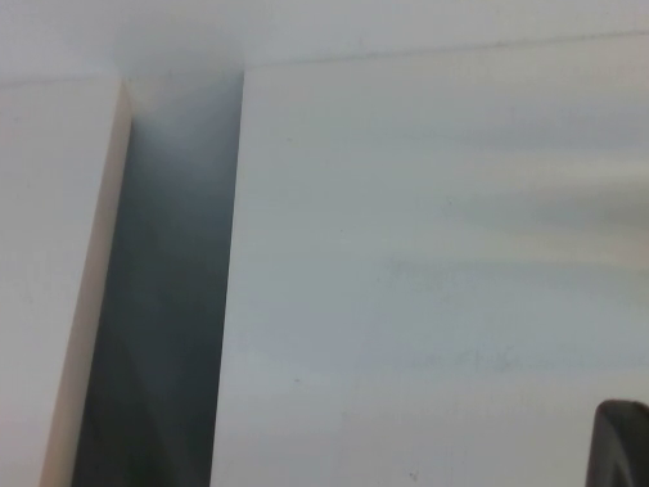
How far off is the spot at (x=183, y=177) from whoever took this picture? Report lengths in millimetres. -> ~597 millimeters
depth from camera for the spot at (x=156, y=460)
Report lengths in millimetres. -> ~782 millimeters
Is the camera closer to the spot at (x=564, y=301) than to the spot at (x=533, y=71)? Return a boolean. -> true
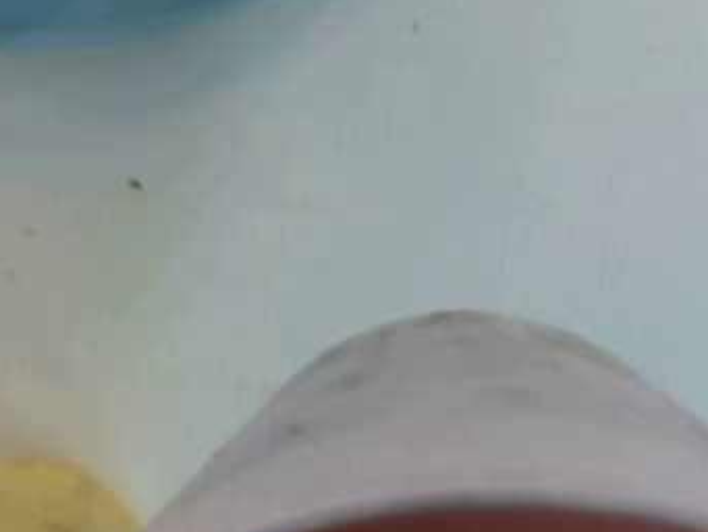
How far off is the spot at (x=684, y=294) from whoever took this picture? Report lengths in millimetres. -> ~256 millimeters
depth from camera for the spot at (x=466, y=13)
Report lengths in millimetres. -> ~251 millimeters
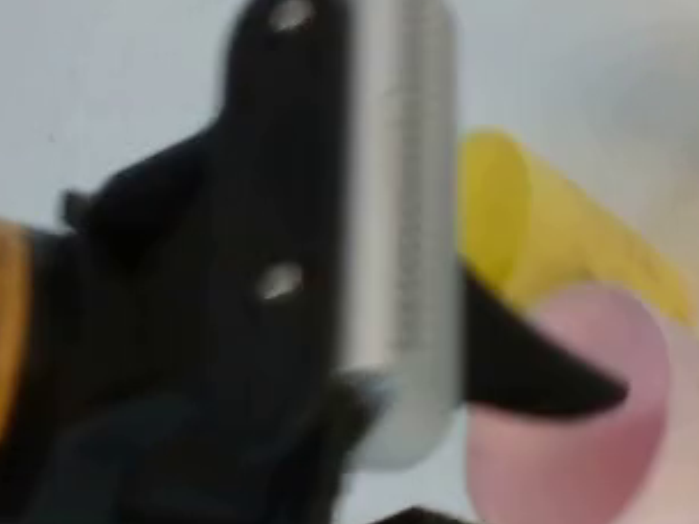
How far off is the spot at (x=529, y=162) from whoever took this picture? Report lengths in millimetres. -> ~441 millimeters
depth from camera for the spot at (x=608, y=509)
Report lengths in millimetres. -> ~359 millimeters
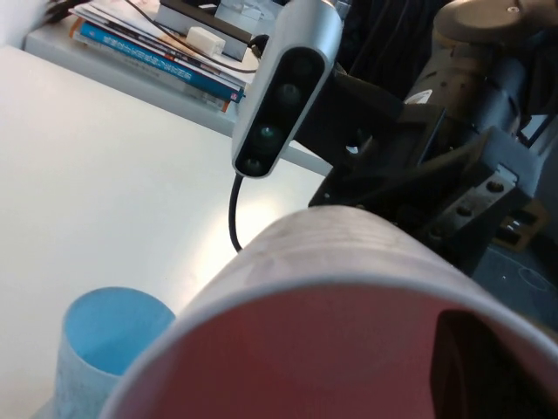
How far off is the spot at (x=32, y=373) from whoever took this picture? Report lengths in millimetres. -> ~411 millimeters
depth from camera for the spot at (x=302, y=99)
Report lengths in millimetres. -> ~227 millimeters
